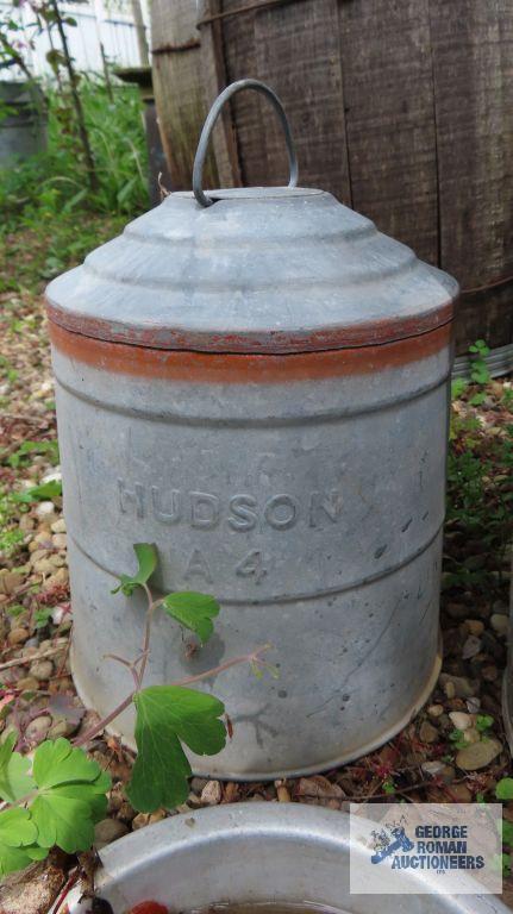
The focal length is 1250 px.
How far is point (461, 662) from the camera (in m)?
1.05
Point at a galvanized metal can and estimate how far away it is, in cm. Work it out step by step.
Location: (262, 463)
Edges: (224, 192), (300, 768)
Size in the image = √((300 - 224)² + (768 - 192)²) = 581 px
Real size ≈ 38.8 cm
Depth = focal length × real size / size in the image = 1250 × 38.8 / 581 = 83.5 cm
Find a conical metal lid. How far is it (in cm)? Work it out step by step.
Location: (254, 277)
Edges: (50, 285), (450, 277)
Size in the image = √((450 - 50)² + (285 - 277)²) = 400 px
Real size ≈ 26.1 cm
Depth = focal length × real size / size in the image = 1250 × 26.1 / 400 = 81.6 cm
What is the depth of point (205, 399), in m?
0.79
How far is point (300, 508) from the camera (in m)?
0.82
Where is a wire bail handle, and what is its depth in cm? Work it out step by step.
Location: (211, 126)
Edges: (193, 191), (277, 96)
Size in the image = √((277 - 193)² + (191 - 96)²) = 127 px
Real size ≈ 8.4 cm
Depth = focal length × real size / size in the image = 1250 × 8.4 / 127 = 82.7 cm
